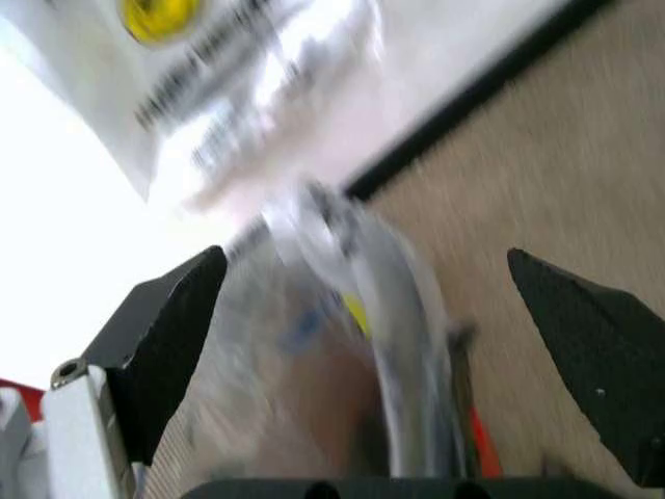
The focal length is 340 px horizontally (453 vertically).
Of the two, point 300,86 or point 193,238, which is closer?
point 300,86

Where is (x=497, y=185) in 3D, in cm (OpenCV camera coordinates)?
(22.1, -6.5, 44.5)

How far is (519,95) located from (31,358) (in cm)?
97.6

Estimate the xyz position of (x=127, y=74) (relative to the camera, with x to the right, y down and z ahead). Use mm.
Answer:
(-229, -150, 378)

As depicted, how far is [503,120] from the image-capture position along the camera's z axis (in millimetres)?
472

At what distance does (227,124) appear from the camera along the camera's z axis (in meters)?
0.423

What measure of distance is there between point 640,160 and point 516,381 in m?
0.219

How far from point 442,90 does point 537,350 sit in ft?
0.922

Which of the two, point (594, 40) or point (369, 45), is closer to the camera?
point (369, 45)

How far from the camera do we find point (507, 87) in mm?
480

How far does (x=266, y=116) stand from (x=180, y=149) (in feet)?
0.379

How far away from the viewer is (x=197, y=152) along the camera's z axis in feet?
1.407

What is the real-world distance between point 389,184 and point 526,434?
0.323 m

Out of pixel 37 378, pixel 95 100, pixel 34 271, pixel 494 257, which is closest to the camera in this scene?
pixel 95 100

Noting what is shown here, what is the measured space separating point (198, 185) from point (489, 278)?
381 mm

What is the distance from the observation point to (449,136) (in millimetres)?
511

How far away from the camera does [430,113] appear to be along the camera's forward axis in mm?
490

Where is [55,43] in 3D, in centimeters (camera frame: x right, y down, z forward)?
(-25.7, -14.6, 31.2)

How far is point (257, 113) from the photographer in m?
0.415

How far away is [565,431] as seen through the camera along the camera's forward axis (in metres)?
0.320

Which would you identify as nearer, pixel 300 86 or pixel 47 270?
pixel 300 86

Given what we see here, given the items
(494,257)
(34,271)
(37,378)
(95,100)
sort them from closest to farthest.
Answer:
1. (95,100)
2. (494,257)
3. (34,271)
4. (37,378)

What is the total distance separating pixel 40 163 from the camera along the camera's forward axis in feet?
1.486
